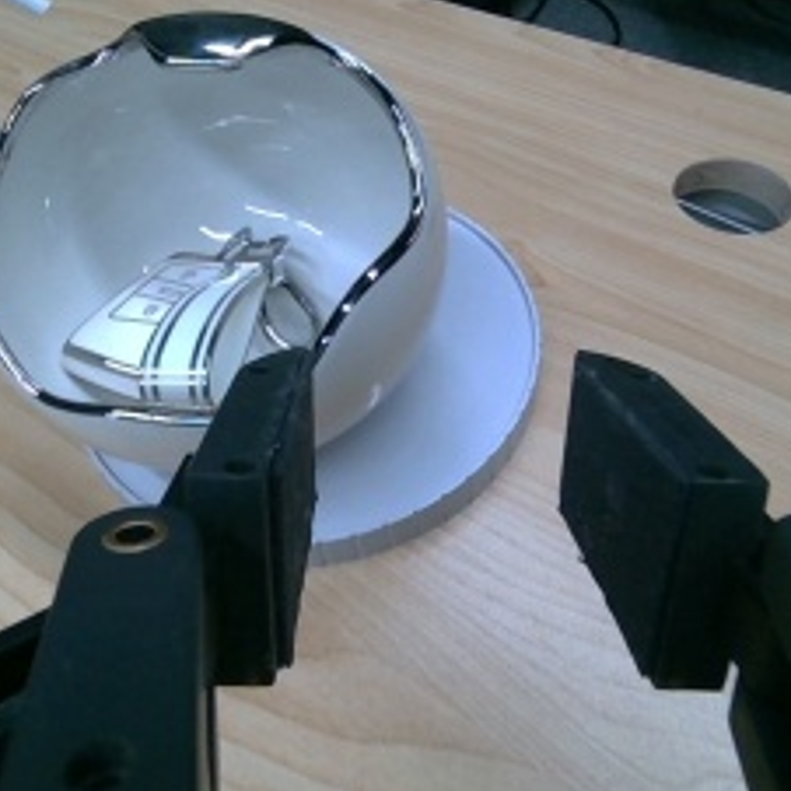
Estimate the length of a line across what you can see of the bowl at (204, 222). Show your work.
Physical size: about 12.3 cm
Opposite edges: (104, 450), (311, 36)
Size in the image = sqrt((311 - 104)^2 + (450 - 36)^2) = 463 px
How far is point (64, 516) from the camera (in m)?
0.253
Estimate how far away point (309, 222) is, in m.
0.260
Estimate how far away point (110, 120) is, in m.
0.237
